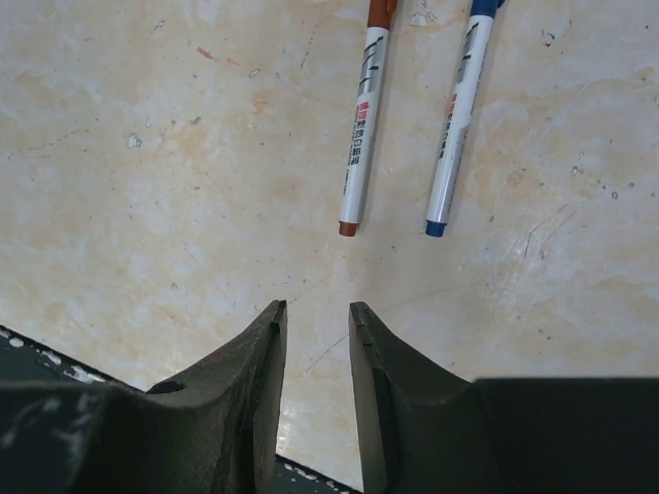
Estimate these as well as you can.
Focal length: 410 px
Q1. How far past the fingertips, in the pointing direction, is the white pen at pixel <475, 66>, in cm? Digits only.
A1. 9.6

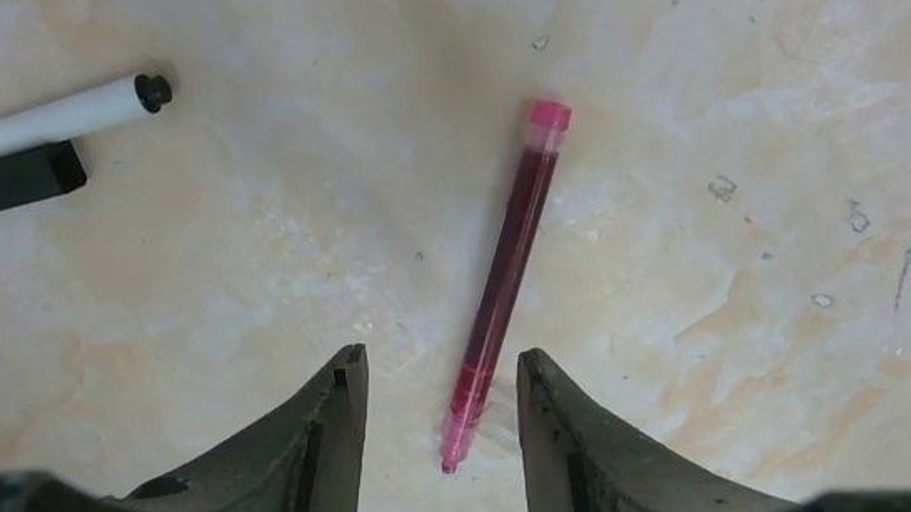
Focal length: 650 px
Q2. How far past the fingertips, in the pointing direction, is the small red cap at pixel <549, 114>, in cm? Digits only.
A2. 5.7

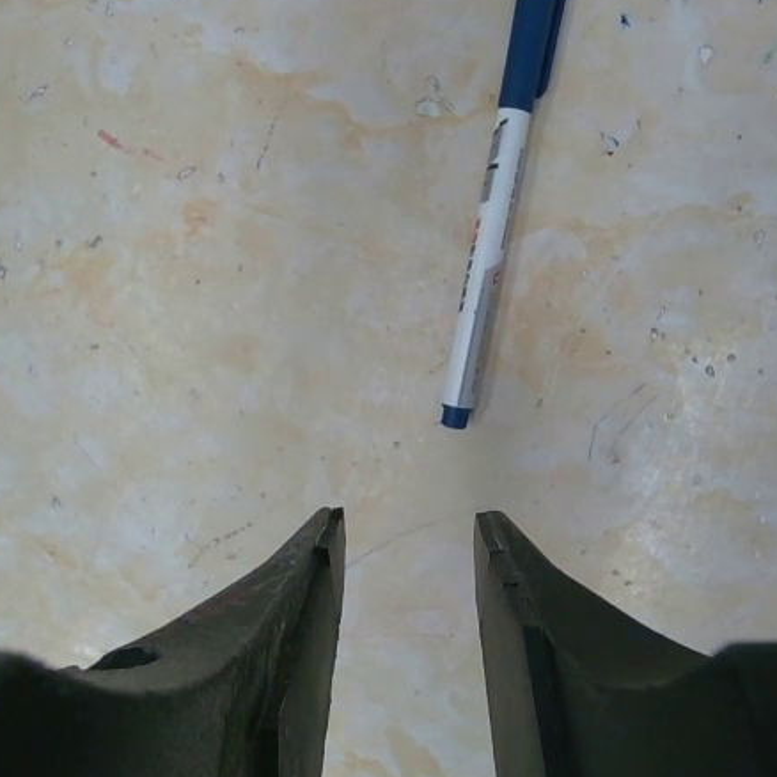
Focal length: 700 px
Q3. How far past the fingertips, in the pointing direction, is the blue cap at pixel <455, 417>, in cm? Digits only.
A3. 6.6

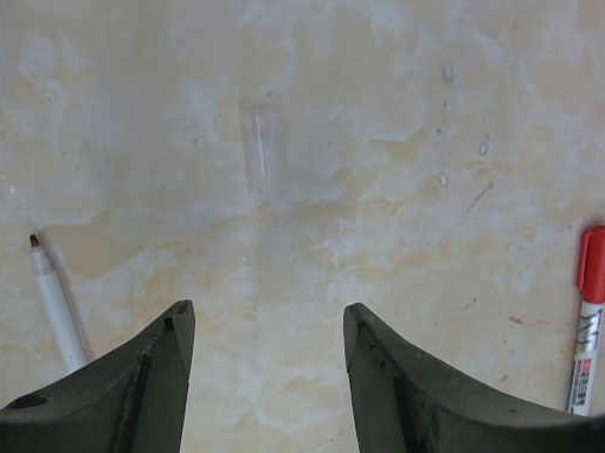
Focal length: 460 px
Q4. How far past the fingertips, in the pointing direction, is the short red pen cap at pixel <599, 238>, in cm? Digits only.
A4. 7.7

